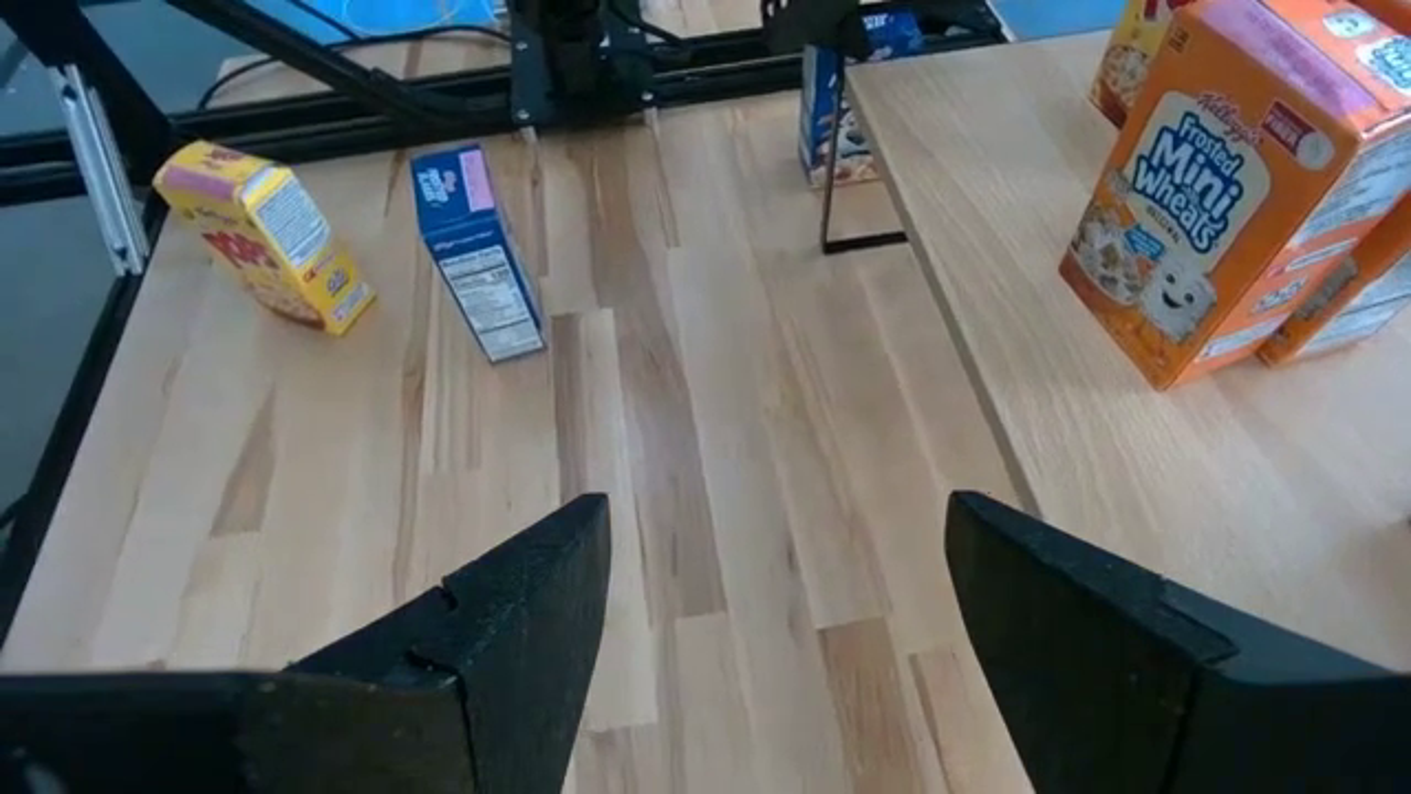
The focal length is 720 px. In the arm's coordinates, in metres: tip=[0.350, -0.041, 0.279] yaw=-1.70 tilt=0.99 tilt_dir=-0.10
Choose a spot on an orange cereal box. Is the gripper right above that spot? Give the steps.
Orange cereal box: pixel (1359, 296)
Spot straight below the gripper: (774, 787)
Gap right in the picture ≈ 0.209 m
Gap up in the picture ≈ 0.124 m
Picture right, in the arm's axes = (cos(yaw), sin(yaw)) = (cos(-1.70), sin(-1.70)) = (-0.129, -0.992)
Picture up, in the arm's axes = (-sin(yaw), cos(yaw)) = (0.992, -0.129)
Move = gap right × picture right + gap up × picture up = 0.209 × (-0.129, -0.992) + 0.124 × (0.992, -0.129) = (0.096, -0.223) m
Goal = tip + move = (0.350, -0.041) + (0.096, -0.223) = (0.446, -0.264) m
Distance to move = √(0.096² + (-0.223)²) = 0.243 m
Lined up (within 0.02 m)? 0.243 ≥ 0.02, so no
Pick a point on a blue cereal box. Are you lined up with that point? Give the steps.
Blue cereal box: pixel (464, 223)
Spot straight below the gripper: (774, 787)
Gap right in the picture ≈ -0.161 m
Gap up in the picture ≈ 0.259 m
Picture right, in the arm's axes = (cos(yaw), sin(yaw)) = (cos(-1.70), sin(-1.70)) = (-0.129, -0.992)
Picture up, in the arm's axes = (-sin(yaw), cos(yaw)) = (0.992, -0.129)
Move = gap right × picture right + gap up × picture up = -0.161 × (-0.129, -0.992) + 0.259 × (0.992, -0.129) = (0.278, 0.126) m
Goal = tip + move = (0.350, -0.041) + (0.278, 0.126) = (0.628, 0.085) m
Distance to move = √(0.278² + 0.126²) = 0.305 m
Lined up (within 0.02 m)? 0.305 ≥ 0.02, so no
